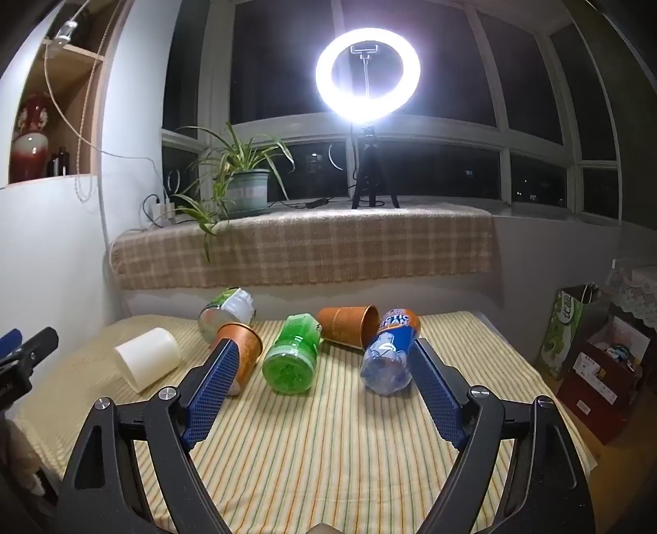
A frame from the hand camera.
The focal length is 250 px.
**Question:** Which direction, as seen by the camera, would carry the white cup seen at <144, 358> toward the green bottle seen at <290, 360> rather than away from it: left or right?
A: left
B: right
**Answer:** B: right

**Question:** Is it accurate to tell a viewer of this photo that the white cup seen at <144, 358> sits on the left side of the orange cup seen at <352, 325>?
A: yes
B: no
**Answer:** A: yes

